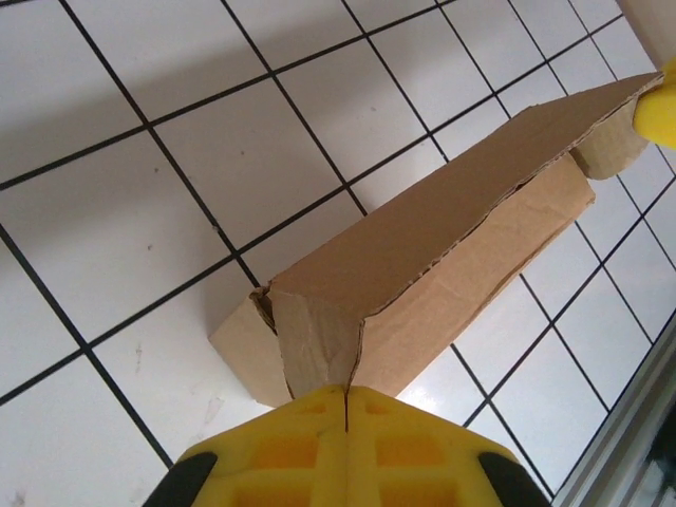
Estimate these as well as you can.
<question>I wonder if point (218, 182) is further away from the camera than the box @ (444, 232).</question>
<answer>Yes</answer>
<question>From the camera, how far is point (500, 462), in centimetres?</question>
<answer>6.1 centimetres</answer>
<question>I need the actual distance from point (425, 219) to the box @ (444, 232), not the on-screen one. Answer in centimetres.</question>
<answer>1.3 centimetres</answer>
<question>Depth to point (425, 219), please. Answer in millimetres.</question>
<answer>113 millimetres</answer>
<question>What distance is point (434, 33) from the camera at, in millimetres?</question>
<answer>388 millimetres</answer>
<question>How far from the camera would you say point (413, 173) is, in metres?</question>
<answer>0.344 metres</answer>
